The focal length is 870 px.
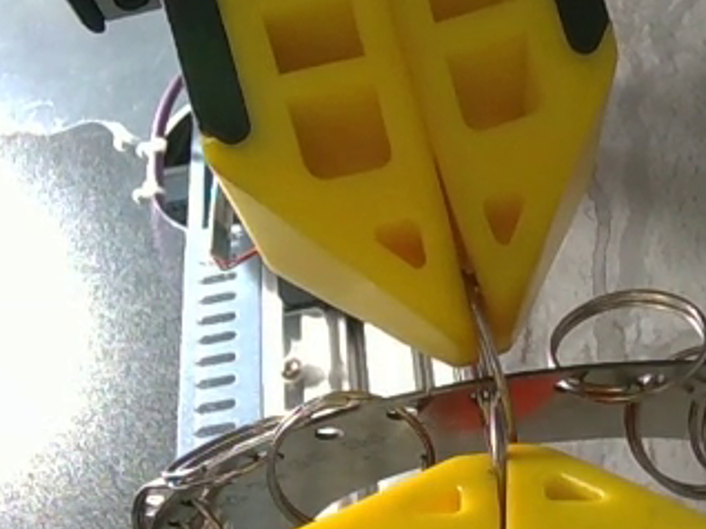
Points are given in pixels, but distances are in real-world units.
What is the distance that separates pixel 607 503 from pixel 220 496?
0.230ft

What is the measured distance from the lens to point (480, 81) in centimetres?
10.5

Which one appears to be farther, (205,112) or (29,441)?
(29,441)

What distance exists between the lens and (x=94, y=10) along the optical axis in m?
0.162

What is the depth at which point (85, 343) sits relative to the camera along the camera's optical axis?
0.451 metres

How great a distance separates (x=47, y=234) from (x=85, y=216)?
21mm

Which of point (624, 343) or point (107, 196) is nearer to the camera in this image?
point (624, 343)

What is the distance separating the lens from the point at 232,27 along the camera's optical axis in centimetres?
10.3

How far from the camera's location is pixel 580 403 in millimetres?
119

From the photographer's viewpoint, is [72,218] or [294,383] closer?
[294,383]

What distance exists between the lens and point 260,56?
0.102 metres

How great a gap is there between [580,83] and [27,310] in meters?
0.415

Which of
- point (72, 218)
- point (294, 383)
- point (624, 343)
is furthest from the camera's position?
point (72, 218)

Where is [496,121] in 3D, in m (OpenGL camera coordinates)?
(0.019, 0.019, -0.111)

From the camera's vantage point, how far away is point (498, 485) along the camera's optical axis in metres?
0.084

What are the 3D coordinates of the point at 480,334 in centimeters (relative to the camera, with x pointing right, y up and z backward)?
(1.5, -0.8, -10.3)

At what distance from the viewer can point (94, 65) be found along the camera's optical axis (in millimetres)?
538

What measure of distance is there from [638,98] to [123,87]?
0.297 meters

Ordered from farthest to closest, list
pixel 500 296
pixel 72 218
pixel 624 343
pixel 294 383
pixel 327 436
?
pixel 72 218 > pixel 294 383 > pixel 624 343 > pixel 327 436 > pixel 500 296

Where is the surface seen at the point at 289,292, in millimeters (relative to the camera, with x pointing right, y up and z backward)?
(-29, -12, -427)

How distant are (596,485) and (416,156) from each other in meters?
0.042

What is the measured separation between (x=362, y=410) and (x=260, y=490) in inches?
0.85

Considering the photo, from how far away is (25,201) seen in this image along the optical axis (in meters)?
0.501
